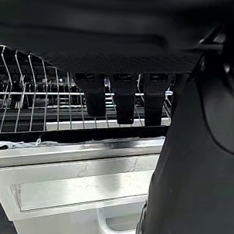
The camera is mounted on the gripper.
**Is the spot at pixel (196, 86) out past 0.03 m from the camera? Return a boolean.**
True

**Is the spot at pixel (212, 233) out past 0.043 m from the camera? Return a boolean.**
True

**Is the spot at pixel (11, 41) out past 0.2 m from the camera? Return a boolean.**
False

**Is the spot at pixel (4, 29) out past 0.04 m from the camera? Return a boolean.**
True

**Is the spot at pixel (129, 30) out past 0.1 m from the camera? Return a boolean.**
False

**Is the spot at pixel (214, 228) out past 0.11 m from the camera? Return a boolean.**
False

